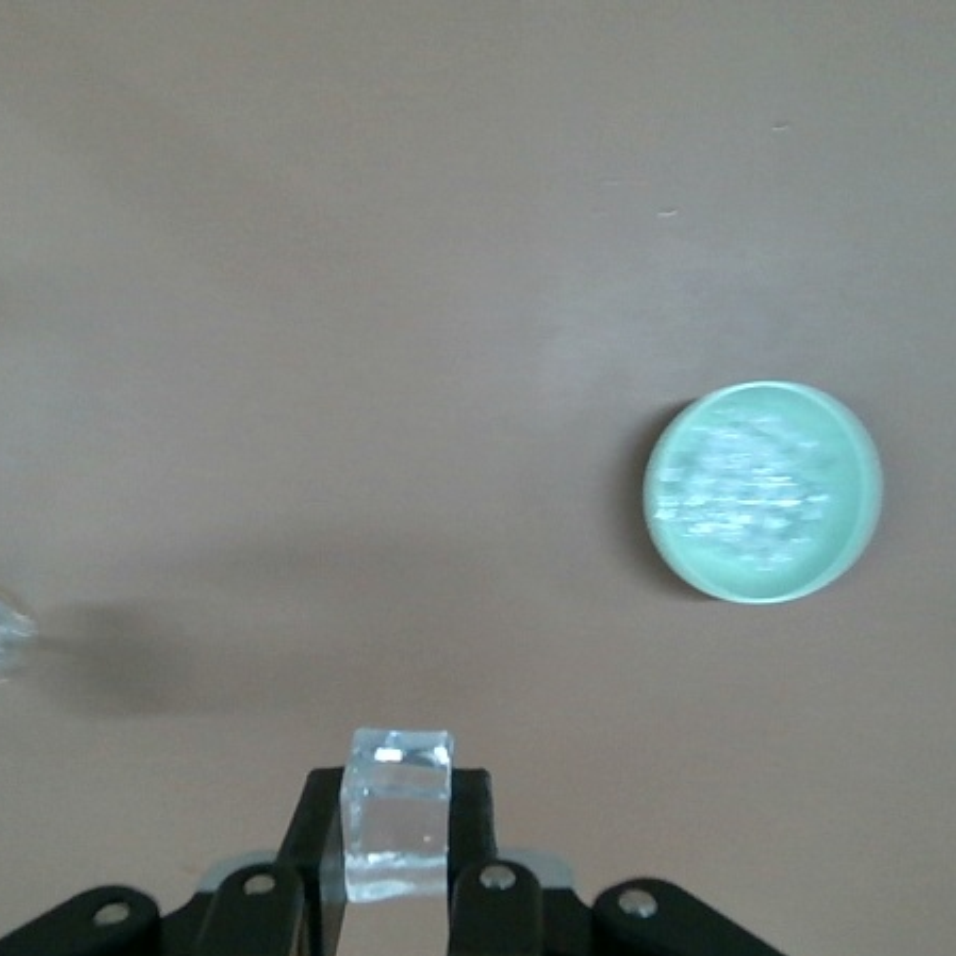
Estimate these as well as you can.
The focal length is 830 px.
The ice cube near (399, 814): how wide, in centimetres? 1.9 cm
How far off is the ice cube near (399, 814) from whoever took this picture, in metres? 0.141 m
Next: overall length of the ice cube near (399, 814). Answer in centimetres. 2.9 cm
